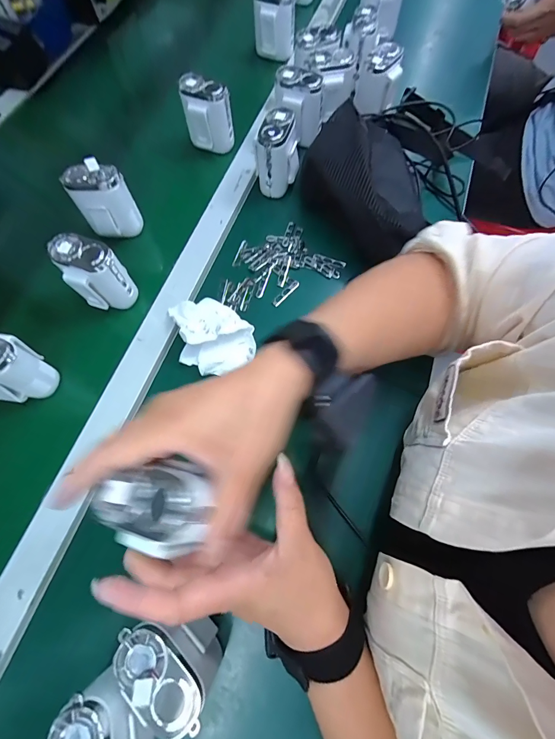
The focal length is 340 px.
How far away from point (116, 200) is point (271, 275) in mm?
208

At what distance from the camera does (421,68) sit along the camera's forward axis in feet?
2.251

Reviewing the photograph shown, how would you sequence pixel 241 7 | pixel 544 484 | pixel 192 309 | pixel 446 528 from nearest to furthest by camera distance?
1. pixel 544 484
2. pixel 446 528
3. pixel 192 309
4. pixel 241 7

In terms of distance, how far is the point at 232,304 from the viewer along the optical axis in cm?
42.6

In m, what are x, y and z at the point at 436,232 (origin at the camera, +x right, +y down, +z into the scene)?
(0.133, -0.115, 0.286)

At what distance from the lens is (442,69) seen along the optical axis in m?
0.680

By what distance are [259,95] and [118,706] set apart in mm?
1442

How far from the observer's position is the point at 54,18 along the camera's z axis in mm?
600

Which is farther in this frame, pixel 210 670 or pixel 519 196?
pixel 519 196

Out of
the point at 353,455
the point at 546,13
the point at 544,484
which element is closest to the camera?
the point at 544,484

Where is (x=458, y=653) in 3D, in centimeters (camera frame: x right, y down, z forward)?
(9.3, 14.6, 17.6)

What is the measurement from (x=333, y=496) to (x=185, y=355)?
220mm

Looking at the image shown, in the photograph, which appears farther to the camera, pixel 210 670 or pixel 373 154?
pixel 373 154

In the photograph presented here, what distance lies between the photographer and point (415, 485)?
23.5cm

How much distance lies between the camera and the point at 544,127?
2.205ft

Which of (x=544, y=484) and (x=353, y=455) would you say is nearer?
(x=544, y=484)

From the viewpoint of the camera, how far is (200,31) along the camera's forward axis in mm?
958

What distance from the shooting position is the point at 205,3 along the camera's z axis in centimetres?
97.5

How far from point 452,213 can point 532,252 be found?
0.884 feet

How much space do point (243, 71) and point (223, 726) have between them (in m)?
1.455

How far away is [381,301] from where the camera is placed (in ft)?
0.918

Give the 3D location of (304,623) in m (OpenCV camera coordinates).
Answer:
(0.017, 0.158, 0.213)

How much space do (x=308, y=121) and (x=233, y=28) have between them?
35.79 inches
